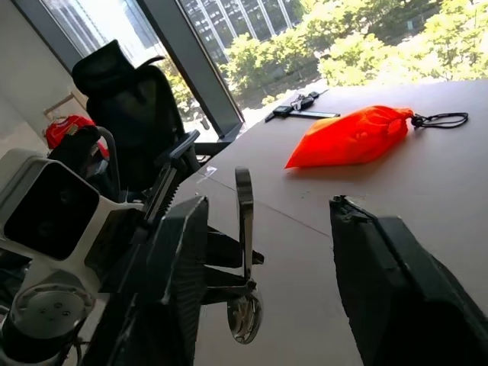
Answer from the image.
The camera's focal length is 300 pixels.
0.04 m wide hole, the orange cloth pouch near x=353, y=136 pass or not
no
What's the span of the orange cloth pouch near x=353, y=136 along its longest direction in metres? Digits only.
0.188
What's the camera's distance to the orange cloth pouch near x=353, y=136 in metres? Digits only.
0.457
